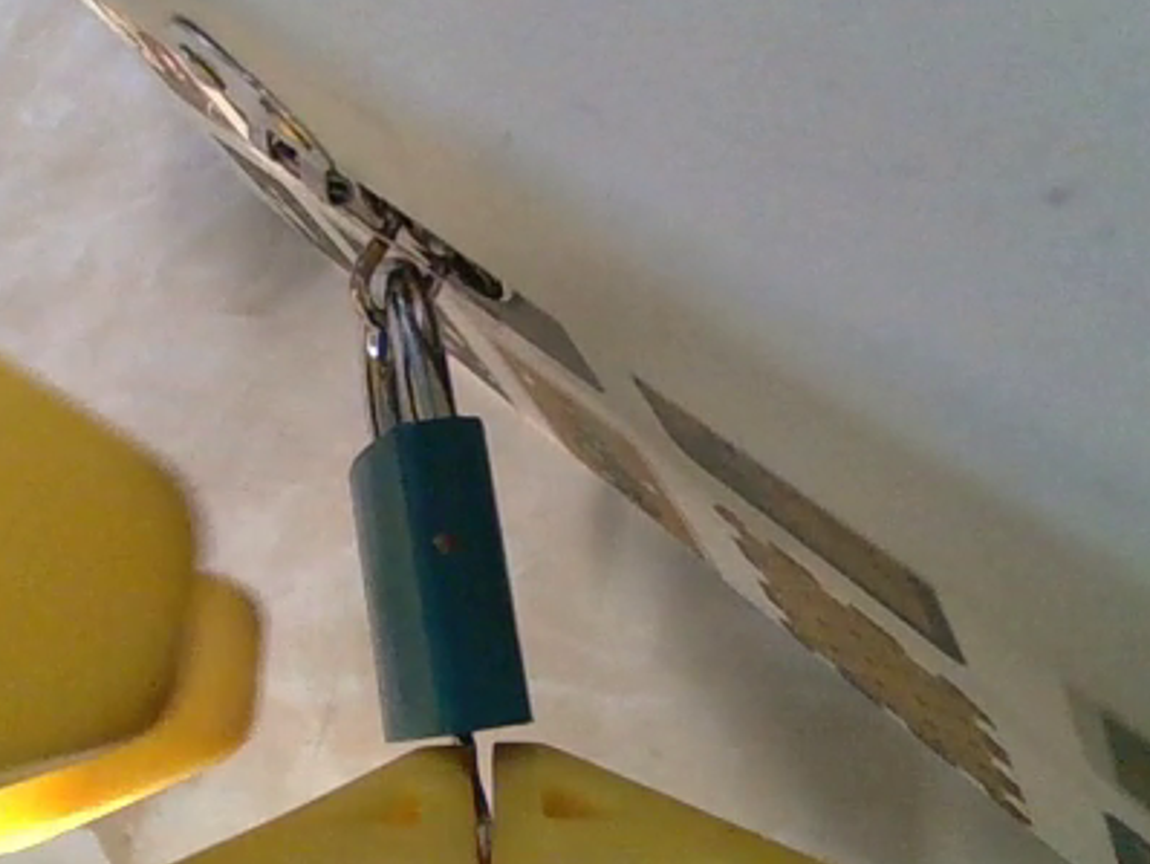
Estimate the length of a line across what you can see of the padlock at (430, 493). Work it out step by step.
Physical span ≈ 1.2 cm
Edges: (353, 504), (493, 485)
Span in pixels = √((493 - 353)² + (504 - 485)²) = 141 px
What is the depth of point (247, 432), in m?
0.178
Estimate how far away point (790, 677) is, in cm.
11.6
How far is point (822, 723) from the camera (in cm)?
11.1
